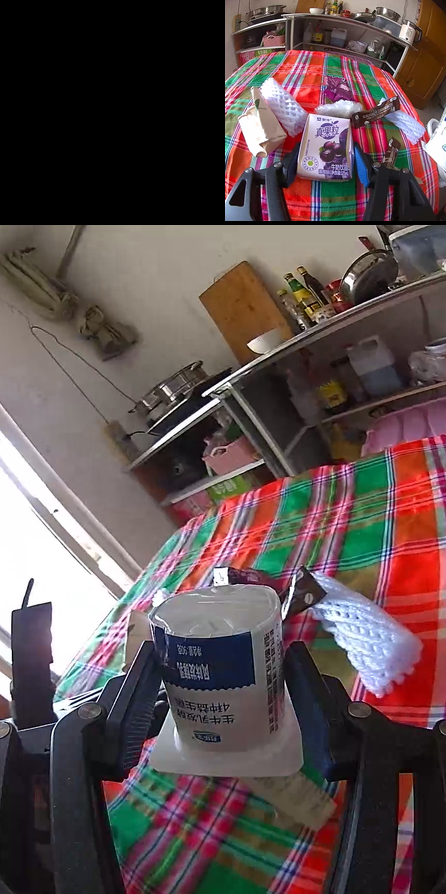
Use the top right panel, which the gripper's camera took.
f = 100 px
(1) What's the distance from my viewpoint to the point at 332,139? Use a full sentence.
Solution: Along the camera's viewing axis, the point at 332,139 is 0.104 meters out.
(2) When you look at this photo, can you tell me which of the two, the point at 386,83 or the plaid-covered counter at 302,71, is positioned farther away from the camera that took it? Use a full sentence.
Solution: Comparing the plaid-covered counter at 302,71 and the point at 386,83, the more distant object is the point at 386,83.
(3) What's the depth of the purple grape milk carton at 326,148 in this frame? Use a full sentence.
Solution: Along the camera's viewing axis, the purple grape milk carton at 326,148 is 0.096 meters out.
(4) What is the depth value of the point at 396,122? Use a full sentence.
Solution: In camera coordinates, the point at 396,122 has a depth of 0.168 meters.
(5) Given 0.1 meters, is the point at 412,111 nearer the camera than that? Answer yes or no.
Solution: no
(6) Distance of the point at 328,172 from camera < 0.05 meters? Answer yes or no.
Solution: no
